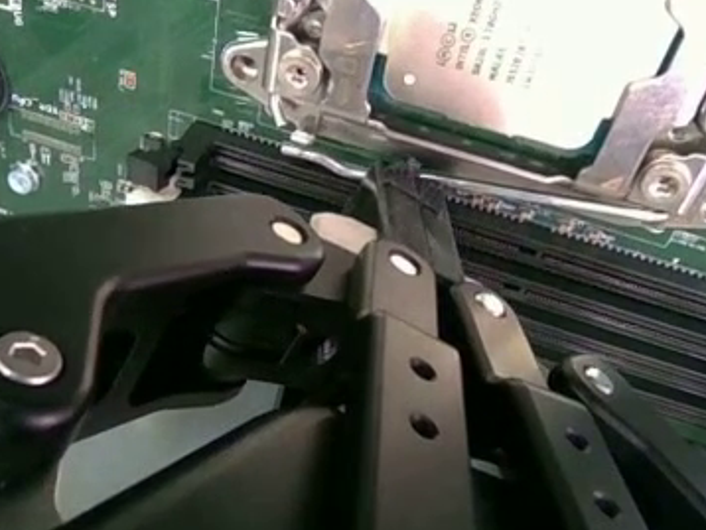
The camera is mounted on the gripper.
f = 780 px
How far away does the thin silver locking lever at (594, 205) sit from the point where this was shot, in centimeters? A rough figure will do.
15

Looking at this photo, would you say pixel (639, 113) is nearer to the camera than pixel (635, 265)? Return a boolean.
True

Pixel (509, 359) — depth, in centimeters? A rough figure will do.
11

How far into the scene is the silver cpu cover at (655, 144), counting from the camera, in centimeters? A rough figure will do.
14

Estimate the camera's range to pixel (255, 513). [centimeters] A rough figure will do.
7

